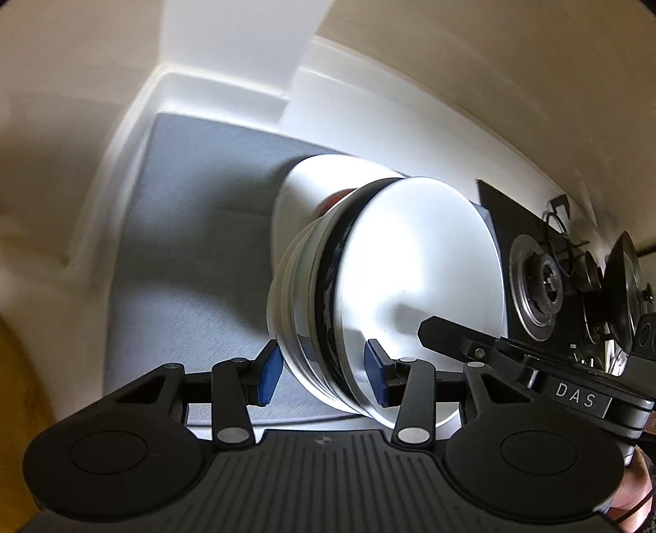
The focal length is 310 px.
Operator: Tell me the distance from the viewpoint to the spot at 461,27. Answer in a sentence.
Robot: Relative to the camera, the spot at 461,27 sits at a depth of 28.2 centimetres.
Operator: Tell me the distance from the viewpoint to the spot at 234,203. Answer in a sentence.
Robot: Relative to the camera, the spot at 234,203 sits at a depth of 28.1 centimetres.
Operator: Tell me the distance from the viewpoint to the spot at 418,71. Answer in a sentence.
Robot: Relative to the camera, the spot at 418,71 sits at a depth of 37.6 centimetres.
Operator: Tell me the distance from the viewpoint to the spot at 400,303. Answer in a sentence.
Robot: Relative to the camera, the spot at 400,303 sits at a depth of 17.5 centimetres.
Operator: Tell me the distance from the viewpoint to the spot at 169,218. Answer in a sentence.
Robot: Relative to the camera, the spot at 169,218 sits at a depth of 25.0 centimetres.
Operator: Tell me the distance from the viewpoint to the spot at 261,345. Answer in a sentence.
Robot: Relative to the camera, the spot at 261,345 sits at a depth of 26.3 centimetres.
